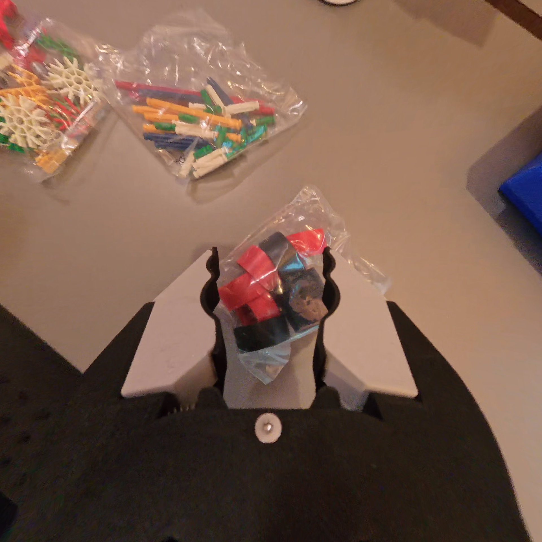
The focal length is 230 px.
**closer one? the wheel bag seen at (275,290) / the rod bag seen at (202,123)**
The wheel bag is the nearer one.

**How much farther from the camera is the blue box seen at (525,190) than the spot at (171,421)? In inches, please.**
5 in, approximately.

**Find the depth of the spot at (454,107). In inches, please.**
About 8 in.

**Please tell me the depth of the spot at (388,129) as seen from the camera. In inches, please.**
It's about 8 in away.

